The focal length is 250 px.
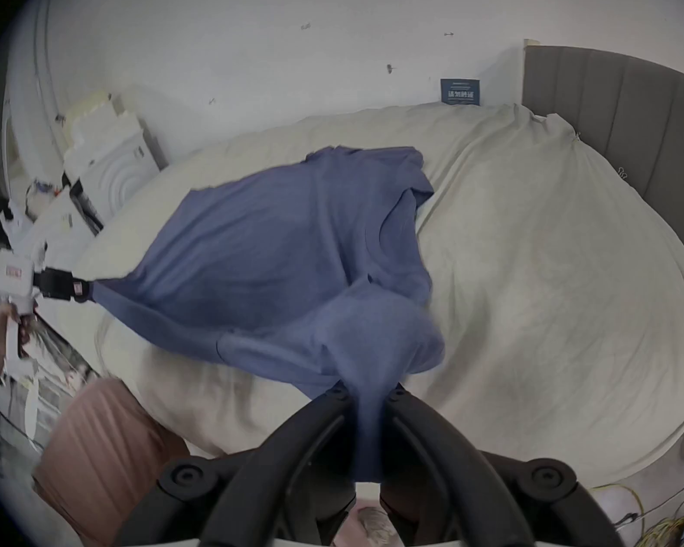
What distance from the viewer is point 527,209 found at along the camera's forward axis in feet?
0.895

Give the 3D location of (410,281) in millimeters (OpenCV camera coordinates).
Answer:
(73, 8, 256)

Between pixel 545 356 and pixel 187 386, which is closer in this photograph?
pixel 545 356

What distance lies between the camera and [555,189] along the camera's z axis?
0.908 ft

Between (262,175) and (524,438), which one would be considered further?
(262,175)

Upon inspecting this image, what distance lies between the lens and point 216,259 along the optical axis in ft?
1.185

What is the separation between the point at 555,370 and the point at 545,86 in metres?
0.894

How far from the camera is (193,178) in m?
0.766

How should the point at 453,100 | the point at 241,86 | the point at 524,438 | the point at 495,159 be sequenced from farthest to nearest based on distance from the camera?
1. the point at 241,86
2. the point at 453,100
3. the point at 495,159
4. the point at 524,438

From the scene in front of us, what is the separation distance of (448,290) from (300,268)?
0.177 metres

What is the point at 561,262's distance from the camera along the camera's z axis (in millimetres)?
204

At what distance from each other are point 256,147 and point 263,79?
52.1cm

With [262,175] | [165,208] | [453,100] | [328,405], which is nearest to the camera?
[328,405]

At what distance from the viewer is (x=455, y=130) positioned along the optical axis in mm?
511

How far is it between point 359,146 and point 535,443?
2.055ft

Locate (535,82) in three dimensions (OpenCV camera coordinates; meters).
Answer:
(0.661, -0.690, 0.502)

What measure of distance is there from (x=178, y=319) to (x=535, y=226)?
501 mm

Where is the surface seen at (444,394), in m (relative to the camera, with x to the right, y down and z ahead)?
(0.083, 0.102, 0.178)

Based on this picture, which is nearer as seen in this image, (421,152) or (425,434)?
(425,434)

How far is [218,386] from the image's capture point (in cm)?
23.6

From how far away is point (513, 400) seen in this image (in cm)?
15.4

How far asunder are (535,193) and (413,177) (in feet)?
0.665

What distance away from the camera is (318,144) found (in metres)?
0.626
